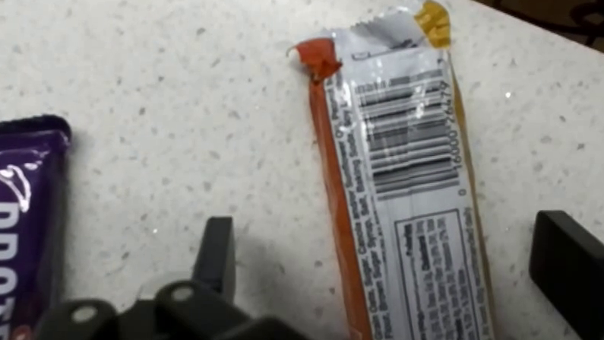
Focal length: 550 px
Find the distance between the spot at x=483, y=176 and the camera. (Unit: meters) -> 0.177 meters
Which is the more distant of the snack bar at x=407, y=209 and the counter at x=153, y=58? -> the counter
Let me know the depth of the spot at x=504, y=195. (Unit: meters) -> 0.177 meters
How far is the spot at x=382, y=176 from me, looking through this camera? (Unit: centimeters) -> 15.0 centimeters
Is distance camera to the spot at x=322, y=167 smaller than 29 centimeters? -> yep
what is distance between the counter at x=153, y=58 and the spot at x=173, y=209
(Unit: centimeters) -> 4.8 centimeters
